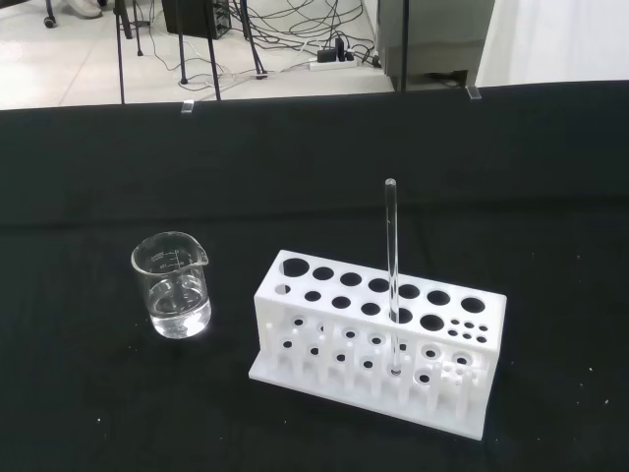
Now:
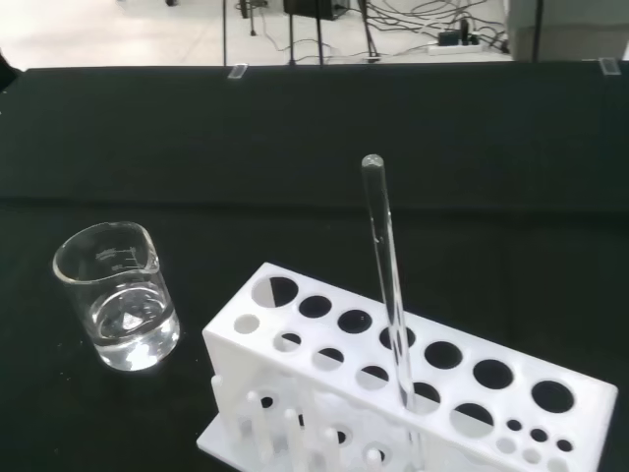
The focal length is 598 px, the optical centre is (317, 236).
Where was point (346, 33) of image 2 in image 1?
[233, 52]
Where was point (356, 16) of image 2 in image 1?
[238, 35]
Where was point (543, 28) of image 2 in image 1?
[409, 46]
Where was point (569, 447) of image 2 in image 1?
[485, 329]
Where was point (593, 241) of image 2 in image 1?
[477, 219]
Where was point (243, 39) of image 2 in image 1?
[131, 60]
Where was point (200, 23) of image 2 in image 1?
[84, 44]
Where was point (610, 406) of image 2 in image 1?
[504, 305]
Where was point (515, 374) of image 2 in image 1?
[450, 296]
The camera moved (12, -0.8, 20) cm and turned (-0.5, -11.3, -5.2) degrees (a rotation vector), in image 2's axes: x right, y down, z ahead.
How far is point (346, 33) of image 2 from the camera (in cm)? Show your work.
In image 1: (233, 52)
Lens distortion: small
With the camera's turn undone = (233, 52) rotated by (0.5, 11.3, 5.2) degrees = (368, 46)
Shift in x = 368 - 346 = 22 px
Pixels from centre = 368 - 317 = 51 px
Depth = (focal length * move right - pixels from centre * move ahead) / shift = (598 * 12 - 51 * 20) / 22 = (7176 - 1020) / 22 = 6156 / 22 = 279.8 cm
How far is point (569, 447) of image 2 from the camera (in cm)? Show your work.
In image 1: (485, 329)
Lens distortion: small
With the camera's turn undone = (485, 329) rotated by (0.5, 11.3, 5.2) degrees = (611, 352)
Shift in y = 352 - 447 = -95 px
Pixels from centre = 352 - 236 = 116 px
Depth = (focal length * move down - pixels from centre * move ahead) / shift = (598 * (-0.8) - 116 * 20) / (-95) = (-478.4 - 2320) / (-95) = -2798.4 / (-95) = 29.5 cm
